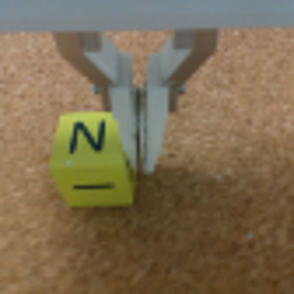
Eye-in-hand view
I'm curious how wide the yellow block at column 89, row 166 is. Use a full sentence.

The estimated width of the yellow block at column 89, row 166 is 3 cm.

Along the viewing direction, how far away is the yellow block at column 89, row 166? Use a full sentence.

From the viewpoint of this photo, the yellow block at column 89, row 166 is 16 cm away.

